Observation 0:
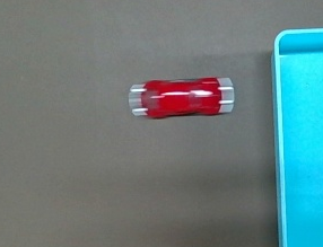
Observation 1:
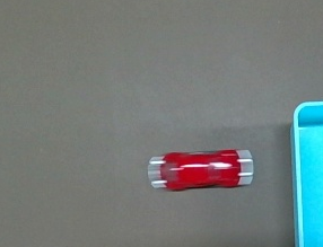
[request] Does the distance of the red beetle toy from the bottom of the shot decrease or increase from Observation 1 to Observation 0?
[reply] increase
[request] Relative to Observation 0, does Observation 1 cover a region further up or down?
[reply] up
